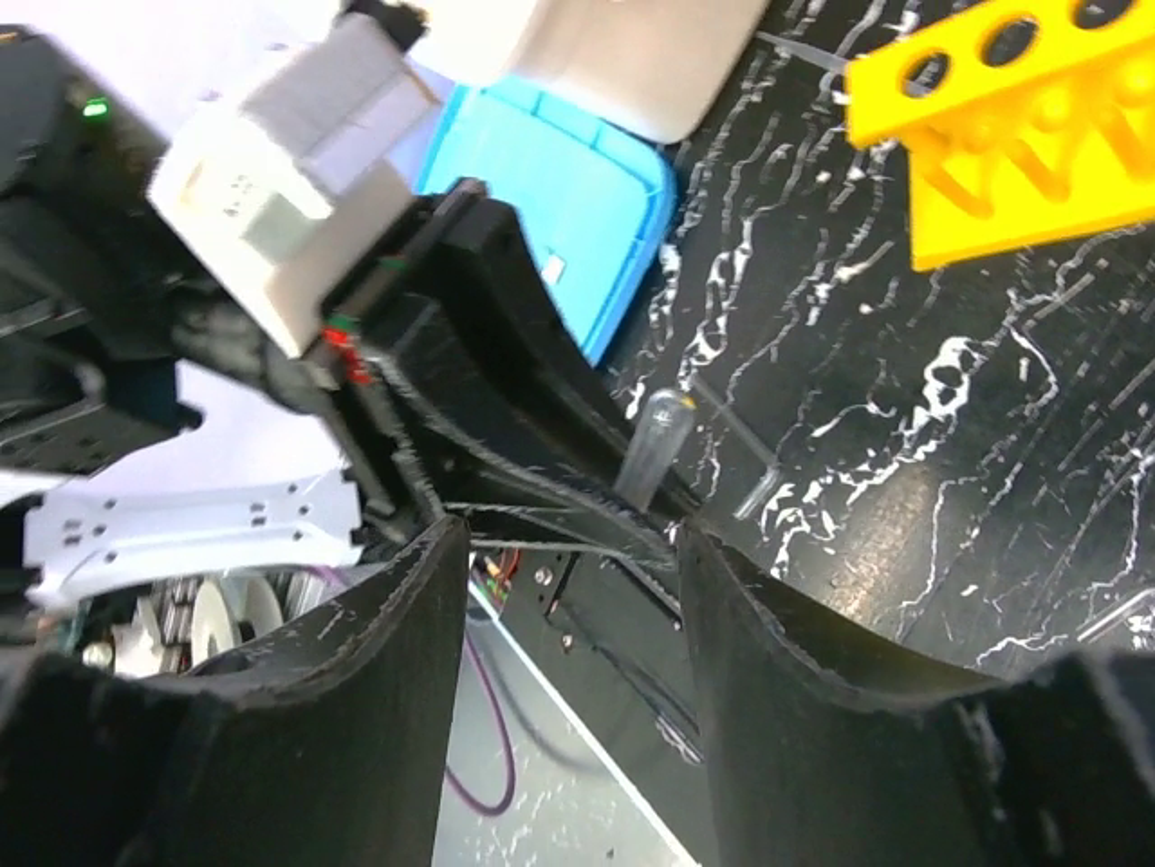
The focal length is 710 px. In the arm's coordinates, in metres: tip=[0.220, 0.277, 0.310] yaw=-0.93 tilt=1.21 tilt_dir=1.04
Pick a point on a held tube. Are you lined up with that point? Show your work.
Held tube: pixel (654, 443)
Going straight down, the gripper lands at: (1006, 547)
Offset right in the picture ≈ -0.014 m
Offset up in the picture ≈ 0.025 m
Picture right, in the arm's axes = (cos(yaw), sin(yaw)) = (cos(-0.93), sin(-0.93)) = (0.598, -0.802)
Picture up, in the arm's axes = (-sin(yaw), cos(yaw)) = (0.802, 0.598)
Move = offset right * picture right + offset up * picture up = -0.014 * (0.598, -0.802) + 0.025 * (0.802, 0.598) = (0.012, 0.026) m
Goal = tip + move = (0.220, 0.277) + (0.012, 0.026) = (0.232, 0.303) m
Distance to move = sqrt(0.012^2 + 0.026^2) = 0.029 m
Lined up (within 0.02 m)? 0.029 >= 0.02, so no
